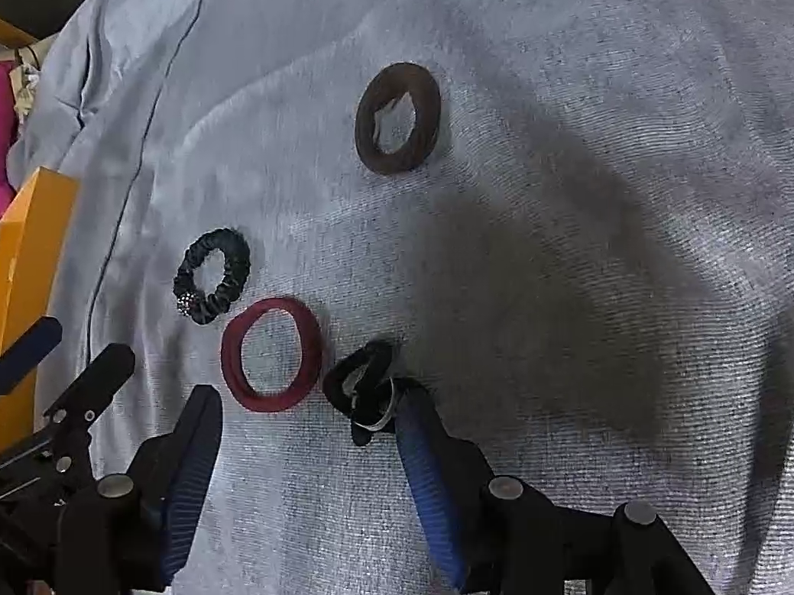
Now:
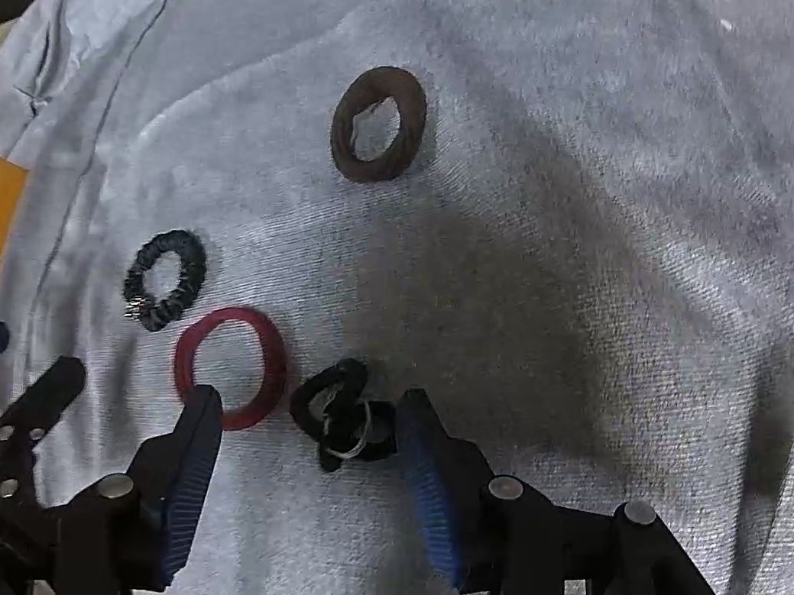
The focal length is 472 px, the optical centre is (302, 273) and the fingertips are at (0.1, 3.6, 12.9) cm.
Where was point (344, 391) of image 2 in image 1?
[371, 370]
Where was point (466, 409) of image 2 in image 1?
[481, 387]
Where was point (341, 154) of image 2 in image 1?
[366, 149]
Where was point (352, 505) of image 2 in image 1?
[383, 476]
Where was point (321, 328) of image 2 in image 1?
[353, 313]
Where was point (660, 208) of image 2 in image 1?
[665, 181]
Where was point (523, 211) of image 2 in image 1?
[529, 194]
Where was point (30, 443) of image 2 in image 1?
[85, 424]
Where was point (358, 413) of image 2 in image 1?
[384, 390]
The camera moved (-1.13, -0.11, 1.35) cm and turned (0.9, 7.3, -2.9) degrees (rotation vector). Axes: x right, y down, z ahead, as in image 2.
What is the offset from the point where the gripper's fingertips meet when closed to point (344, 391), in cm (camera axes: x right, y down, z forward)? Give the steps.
Match in image 1: (371, 370)
Lens distortion: small
Corrected for the turn = (371, 370) rotated by (-0.9, -7.3, 2.9) degrees = (305, 379)
Parallax in x = 305 - 344 = -39 px
Pixels from centre = 305 - 302 = 3 px
Depth = (focal length * move right - pixels from centre * move ahead) / parallax = (472 * (-1.13) - 3 * 1.35) / (-39) = (-533.36 - 4.05) / (-39) = -537.41 / (-39) = 13.8 cm
Right of the camera = (x - centre x) * depth / focal length = (344 - 302) * 13.8 / 472 = 1.2 cm
Down from the camera = (y - centre y) * depth / focal length = (391 - 273) * 13.8 / 472 = 3.5 cm
Offset = (right, down, depth) - fingertips = (1.2, 3.5, 13.8) - (0.1, 3.6, 12.9) = (1.1, -0.1, 0.9) cm
Between the fingers? maybe
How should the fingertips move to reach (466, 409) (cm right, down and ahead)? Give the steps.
Match in image 1: (481, 387)
Lens distortion: small
Corrected for the turn = (481, 387) rotated by (-0.9, -7.3, 2.9) degrees = (410, 398)
Parallax in x = 410 - 466 = -56 px
Pixels from centre = 410 - 302 = 108 px
Depth = (focal length * move right - pixels from centre * move ahead) / parallax = (472 * (-1.13) - 108 * 1.35) / (-56) = (-533.36 - 145.8) / (-56) = -679.16 / (-56) = 12.1 cm
Right of the camera ≈ 4.5 cm
Down from the camera ≈ 3.8 cm
Offset = (right, down, depth) - fingertips = (4.5, 3.8, 12.1) - (0.1, 3.6, 12.9) = (4.4, 0.2, -0.8) cm
Between the fingers? maybe
